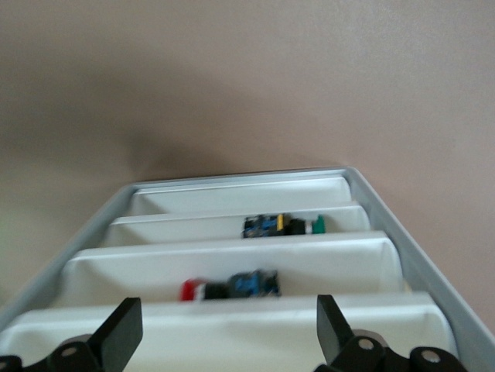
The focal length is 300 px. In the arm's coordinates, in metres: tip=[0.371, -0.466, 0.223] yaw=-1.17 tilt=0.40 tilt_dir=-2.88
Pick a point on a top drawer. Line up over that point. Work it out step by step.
Top drawer: pixel (232, 328)
Going straight down, the gripper lands at: (250, 154)
Gap right in the picture ≈ 0.000 m
Gap up in the picture ≈ -0.017 m
Picture right, in the arm's axes = (cos(yaw), sin(yaw)) = (cos(-1.17), sin(-1.17)) = (0.390, -0.921)
Picture up, in the arm's axes = (-sin(yaw), cos(yaw)) = (0.921, 0.390)
Move = gap right · picture right + gap up · picture up = 0.000 · (0.390, -0.921) + (-0.017) · (0.921, 0.390) = (-0.016, -0.007) m
Target = tip + move = (0.371, -0.466) + (-0.016, -0.007) = (0.355, -0.473) m
Length of the move = √((-0.016)² + (-0.007)²) = 0.017 m
Already lined up (within 0.02 m)? 0.017 < 0.02, so yes
